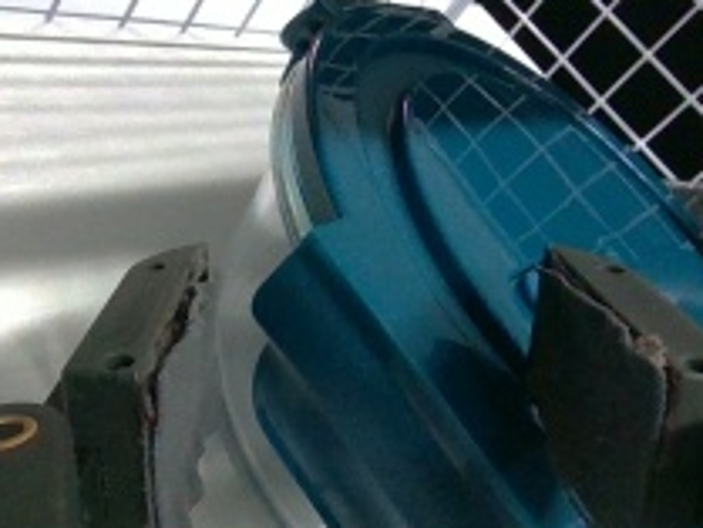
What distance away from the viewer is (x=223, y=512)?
149 mm

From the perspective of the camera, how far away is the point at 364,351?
86 millimetres

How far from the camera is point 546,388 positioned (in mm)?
95

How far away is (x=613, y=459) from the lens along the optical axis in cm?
8.1

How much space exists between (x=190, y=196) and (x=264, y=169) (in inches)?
1.36

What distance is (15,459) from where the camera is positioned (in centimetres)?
6.4

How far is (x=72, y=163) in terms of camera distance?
0.577 ft

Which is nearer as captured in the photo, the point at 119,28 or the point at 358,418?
the point at 358,418

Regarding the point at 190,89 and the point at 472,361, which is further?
the point at 190,89

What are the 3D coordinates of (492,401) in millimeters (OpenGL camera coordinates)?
(17, -17, -92)

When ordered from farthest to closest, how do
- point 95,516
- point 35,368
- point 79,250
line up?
point 79,250 > point 35,368 > point 95,516

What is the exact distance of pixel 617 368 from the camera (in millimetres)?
81

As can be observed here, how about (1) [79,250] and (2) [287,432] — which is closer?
(2) [287,432]

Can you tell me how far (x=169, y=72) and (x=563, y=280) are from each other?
0.168 meters

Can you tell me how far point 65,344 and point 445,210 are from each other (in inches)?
3.15

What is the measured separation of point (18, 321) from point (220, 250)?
0.059 metres

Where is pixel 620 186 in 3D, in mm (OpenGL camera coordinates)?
(72, 21, -203)

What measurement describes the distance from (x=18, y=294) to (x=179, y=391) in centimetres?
7.6

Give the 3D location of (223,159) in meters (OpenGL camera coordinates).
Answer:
(-0.038, 0.030, -0.213)

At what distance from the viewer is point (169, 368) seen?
80 millimetres

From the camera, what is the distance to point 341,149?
0.108m

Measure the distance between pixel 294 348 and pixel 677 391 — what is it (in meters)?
0.042

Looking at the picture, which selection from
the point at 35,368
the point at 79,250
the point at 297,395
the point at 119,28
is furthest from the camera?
the point at 119,28
